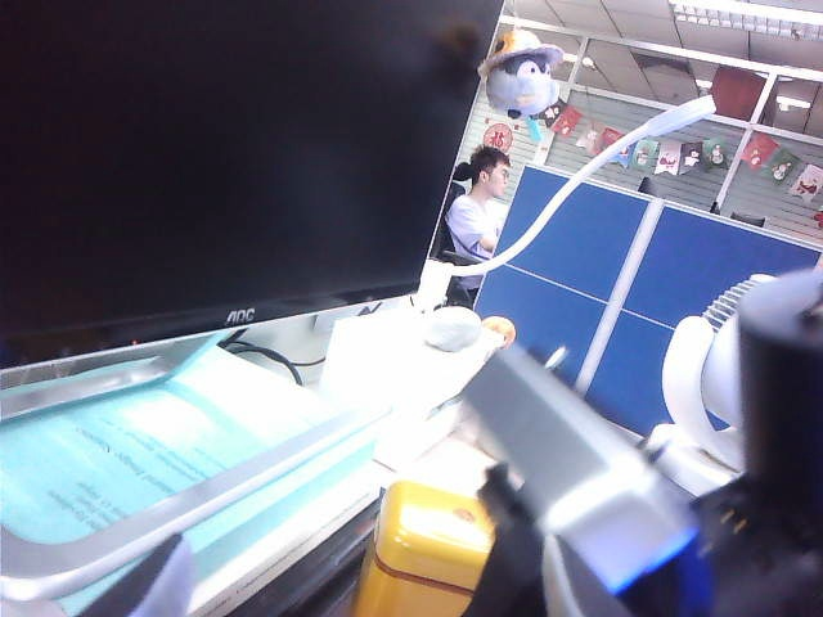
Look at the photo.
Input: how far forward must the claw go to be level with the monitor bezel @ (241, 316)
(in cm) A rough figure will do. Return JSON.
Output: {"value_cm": 24}
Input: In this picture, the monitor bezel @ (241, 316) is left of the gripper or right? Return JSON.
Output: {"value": "left"}
